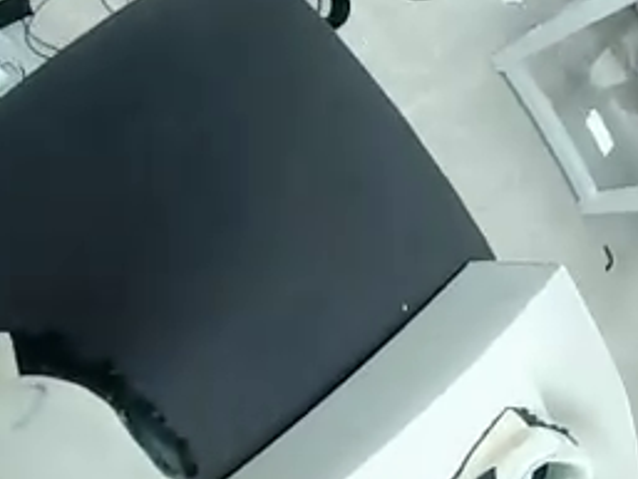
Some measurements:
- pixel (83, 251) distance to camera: 0.415 meters.
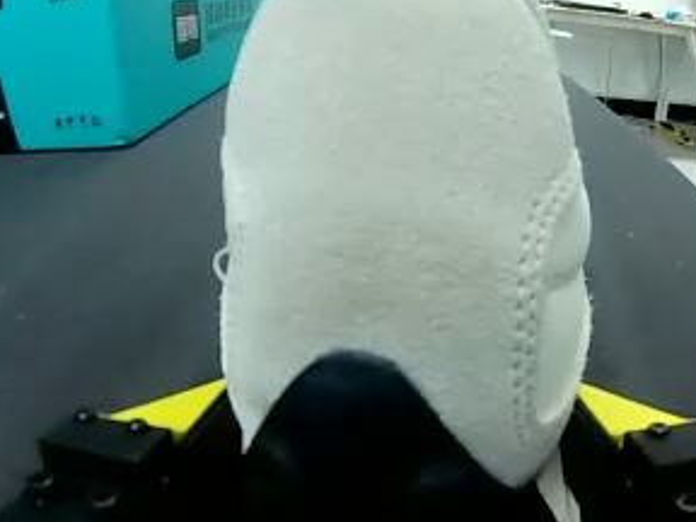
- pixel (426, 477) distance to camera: 0.073 meters.
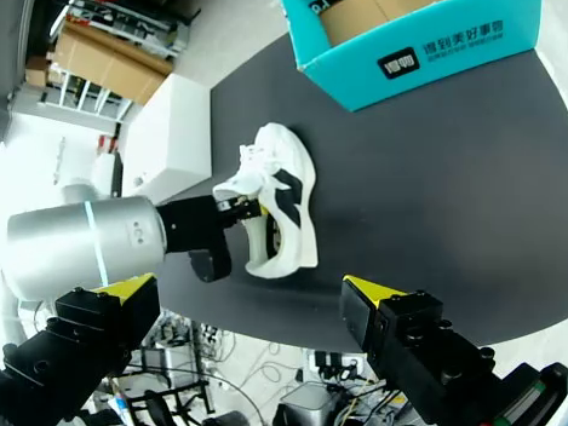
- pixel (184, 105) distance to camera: 0.625 meters.
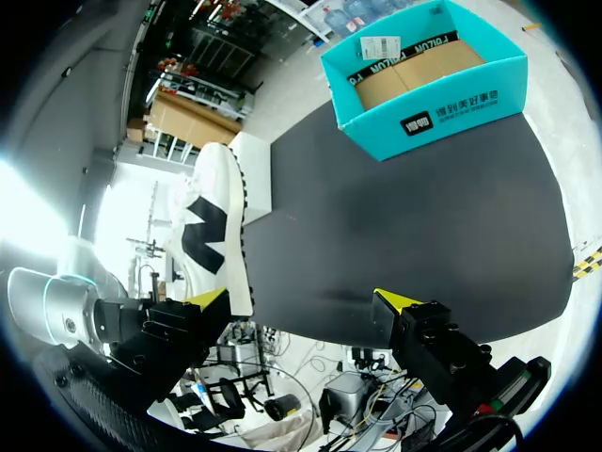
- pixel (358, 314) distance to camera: 0.399 meters.
